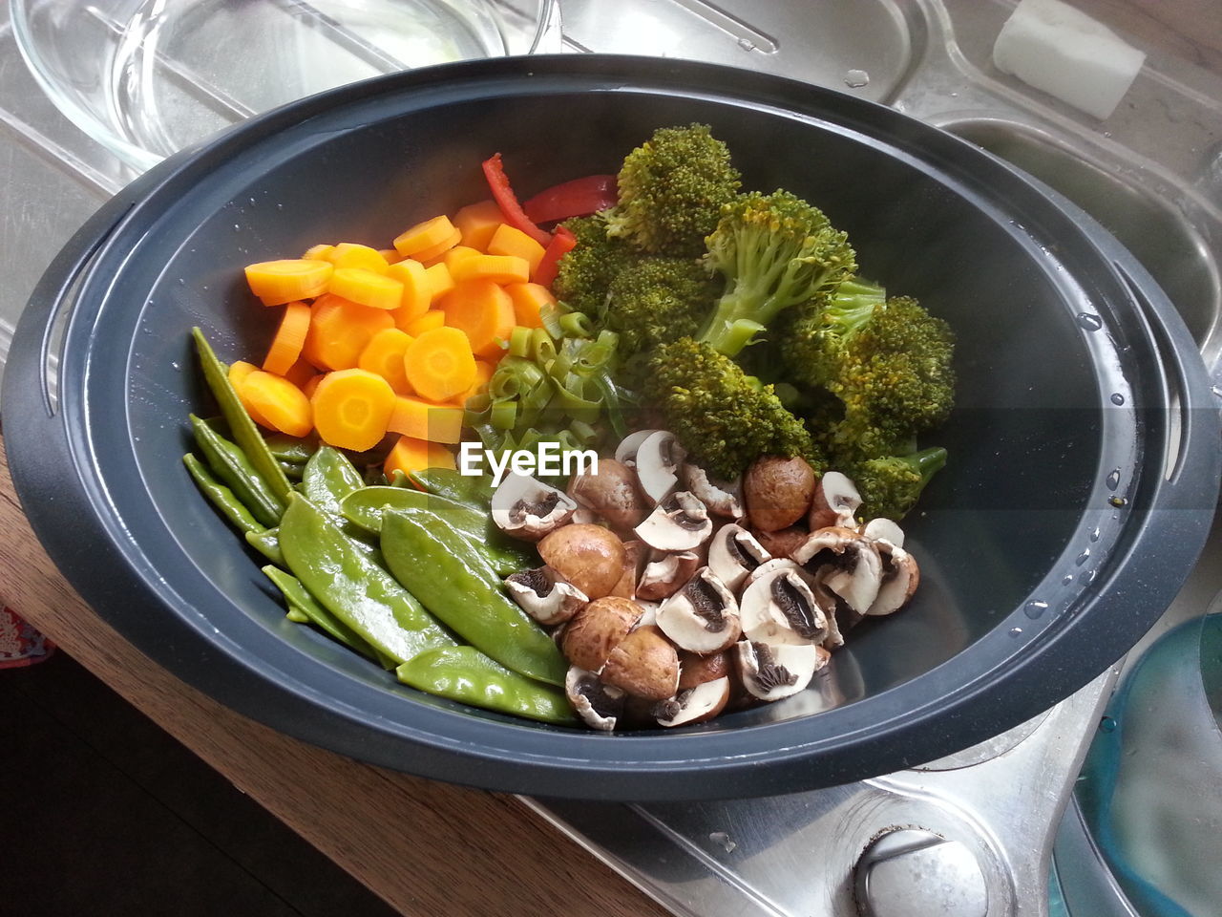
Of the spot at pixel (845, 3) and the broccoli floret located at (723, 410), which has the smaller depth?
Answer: broccoli floret located at (723, 410)
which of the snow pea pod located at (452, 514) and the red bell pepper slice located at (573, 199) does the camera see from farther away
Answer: red bell pepper slice
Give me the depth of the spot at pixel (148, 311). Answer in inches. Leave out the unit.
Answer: 13.2
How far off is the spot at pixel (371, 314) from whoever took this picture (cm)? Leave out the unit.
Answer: 38.5
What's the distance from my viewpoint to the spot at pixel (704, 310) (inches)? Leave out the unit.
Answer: 16.0
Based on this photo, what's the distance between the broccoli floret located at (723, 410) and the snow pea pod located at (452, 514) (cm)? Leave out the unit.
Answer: 10.1
